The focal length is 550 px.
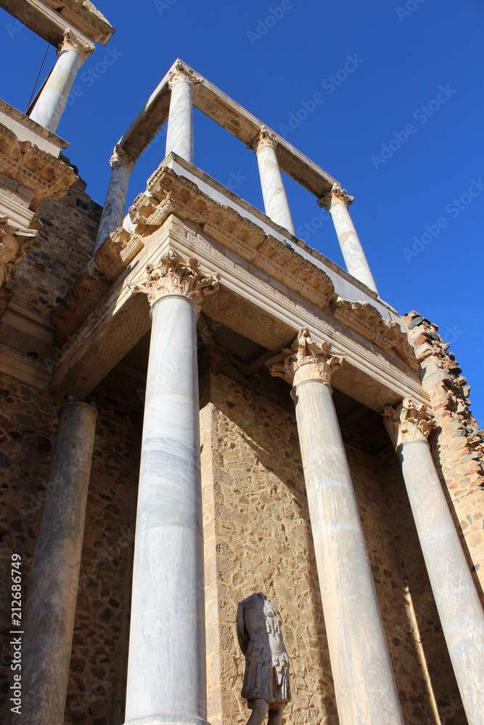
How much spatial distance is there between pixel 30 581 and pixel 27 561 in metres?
0.47

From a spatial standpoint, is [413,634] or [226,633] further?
[413,634]

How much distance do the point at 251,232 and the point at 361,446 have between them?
17.6 feet

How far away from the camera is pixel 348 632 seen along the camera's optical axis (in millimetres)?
5176

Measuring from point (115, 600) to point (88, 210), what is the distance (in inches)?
315

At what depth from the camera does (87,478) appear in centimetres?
682

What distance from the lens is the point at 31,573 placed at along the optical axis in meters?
5.99

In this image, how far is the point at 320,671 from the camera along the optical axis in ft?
22.0

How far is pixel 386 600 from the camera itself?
28.5 feet

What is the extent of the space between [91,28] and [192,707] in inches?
417

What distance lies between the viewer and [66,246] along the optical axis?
10289 mm

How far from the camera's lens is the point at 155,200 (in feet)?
22.0

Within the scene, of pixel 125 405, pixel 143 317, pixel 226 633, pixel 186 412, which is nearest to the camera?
pixel 186 412

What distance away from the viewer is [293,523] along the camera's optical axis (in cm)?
789

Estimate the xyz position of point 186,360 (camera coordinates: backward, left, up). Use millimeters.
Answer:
(-5379, 538, 18)

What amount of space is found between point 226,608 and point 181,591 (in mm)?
2437

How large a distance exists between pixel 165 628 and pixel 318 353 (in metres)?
4.44

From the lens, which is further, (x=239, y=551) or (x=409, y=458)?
(x=409, y=458)

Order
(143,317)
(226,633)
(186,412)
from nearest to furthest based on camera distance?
1. (186,412)
2. (226,633)
3. (143,317)

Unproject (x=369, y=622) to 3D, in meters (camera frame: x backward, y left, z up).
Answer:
(-5.27, -1.22, -2.49)

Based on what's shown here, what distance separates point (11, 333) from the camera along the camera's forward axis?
25.9 ft

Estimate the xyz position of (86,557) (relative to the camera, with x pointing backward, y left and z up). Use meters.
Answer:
(-6.85, 1.93, -2.43)
